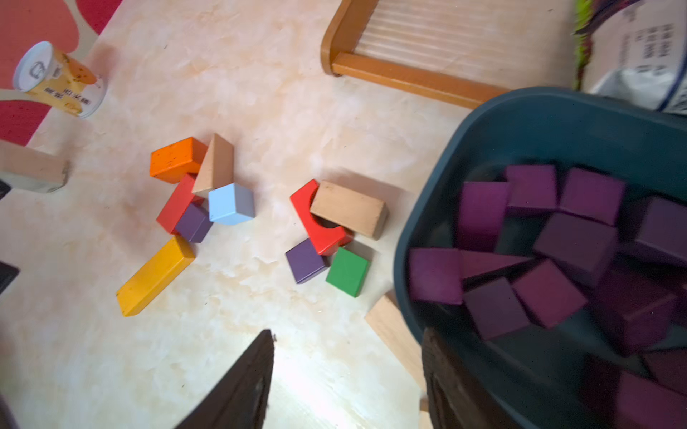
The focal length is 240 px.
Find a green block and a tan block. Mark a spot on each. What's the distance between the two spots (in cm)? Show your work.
Green block: at (347, 271), depth ≈ 20.3 cm
Tan block: at (359, 212), depth ≈ 19.7 cm
Gap across the image ≈ 4.8 cm
Depth gap = 20.3 − 19.7 = 0.6 cm
Distance = √(gap across the image² + depth gap²) = √(4.8² + 0.6²) = 4.8 cm
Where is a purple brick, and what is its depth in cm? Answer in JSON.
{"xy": [578, 242], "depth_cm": 15.0}
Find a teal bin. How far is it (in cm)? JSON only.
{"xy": [537, 126], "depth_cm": 16.1}
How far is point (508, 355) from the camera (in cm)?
17.1
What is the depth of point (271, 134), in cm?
27.4
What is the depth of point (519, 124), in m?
0.164
